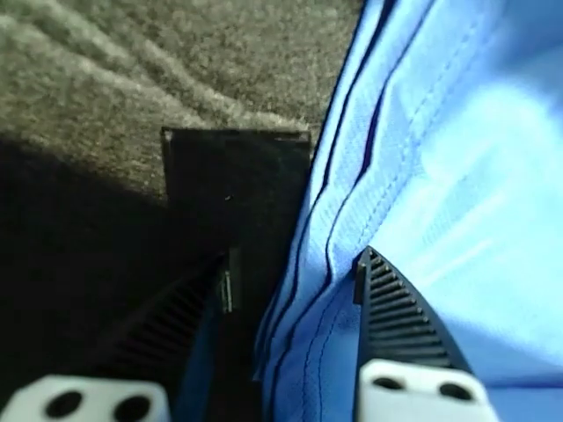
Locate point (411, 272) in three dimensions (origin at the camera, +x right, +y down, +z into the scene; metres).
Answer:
(0.046, 0.022, 0.133)

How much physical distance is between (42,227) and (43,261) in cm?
1.3

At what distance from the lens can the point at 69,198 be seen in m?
0.12

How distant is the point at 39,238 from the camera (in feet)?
0.41

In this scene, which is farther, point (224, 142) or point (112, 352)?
point (224, 142)

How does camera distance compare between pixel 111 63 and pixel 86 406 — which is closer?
pixel 86 406

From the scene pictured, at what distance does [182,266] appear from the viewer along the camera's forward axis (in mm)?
131

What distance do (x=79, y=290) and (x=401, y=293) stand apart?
0.10m

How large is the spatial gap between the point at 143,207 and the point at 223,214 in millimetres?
24

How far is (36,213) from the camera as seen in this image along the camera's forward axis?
0.12m

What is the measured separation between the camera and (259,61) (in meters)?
0.11

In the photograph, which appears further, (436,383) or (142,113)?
(142,113)

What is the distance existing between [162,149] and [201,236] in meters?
0.03

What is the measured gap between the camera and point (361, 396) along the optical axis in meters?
0.07

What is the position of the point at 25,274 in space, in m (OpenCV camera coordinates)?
(-0.080, 0.022, 0.130)

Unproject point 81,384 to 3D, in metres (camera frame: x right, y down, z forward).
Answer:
(-0.035, 0.032, 0.073)

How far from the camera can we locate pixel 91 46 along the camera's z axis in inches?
3.96

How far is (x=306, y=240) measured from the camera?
0.13m

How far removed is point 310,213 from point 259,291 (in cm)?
3.3

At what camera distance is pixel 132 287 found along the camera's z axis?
13.3cm

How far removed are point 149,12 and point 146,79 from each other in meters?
0.02
